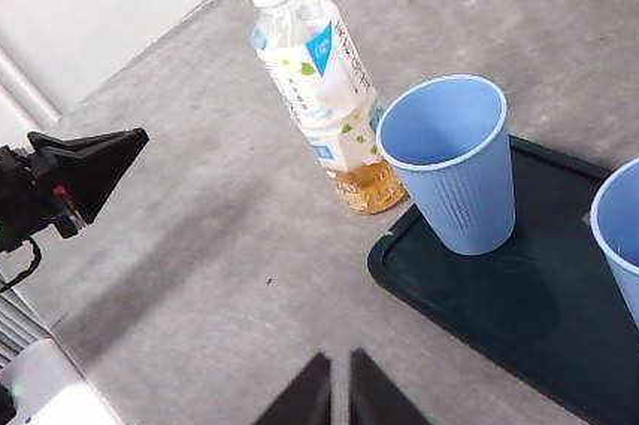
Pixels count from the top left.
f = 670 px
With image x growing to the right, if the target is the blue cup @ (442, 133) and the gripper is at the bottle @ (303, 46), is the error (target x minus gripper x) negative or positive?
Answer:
Positive.
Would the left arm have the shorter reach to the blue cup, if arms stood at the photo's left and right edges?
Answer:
No.
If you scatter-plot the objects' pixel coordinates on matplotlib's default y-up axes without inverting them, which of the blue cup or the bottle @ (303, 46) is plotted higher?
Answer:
The blue cup.
